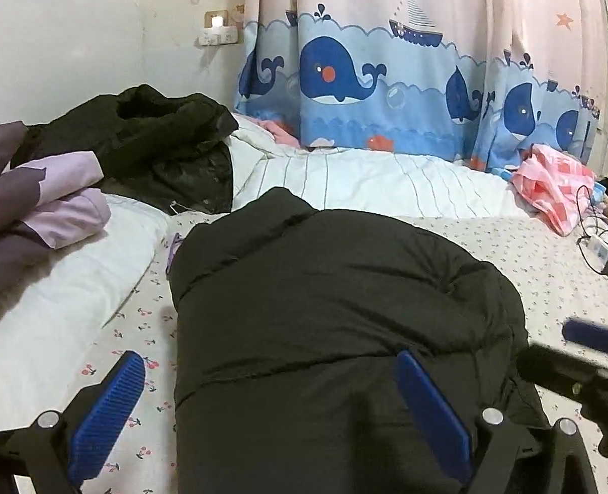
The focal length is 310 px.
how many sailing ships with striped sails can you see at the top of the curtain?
There is one.
Is the separation between the black puffer jacket seen at (333, 312) and the camera under 0.3 m?
Yes
What's the camera's distance to the white duvet seen at (369, 177) in metres? No need to be exact. Reply in plain English.
It's 0.81 m away.
Which lies at a shorter distance from the camera: the point at (86, 373) or the point at (280, 63)? Reply in plain English.
The point at (86, 373), it seems.
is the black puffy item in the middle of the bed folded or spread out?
Folded
I need to know which is nearer the camera, the whale curtain seen at (395, 75) or the point at (499, 384). Reply in plain English.
The point at (499, 384), it seems.
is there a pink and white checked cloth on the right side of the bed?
Yes
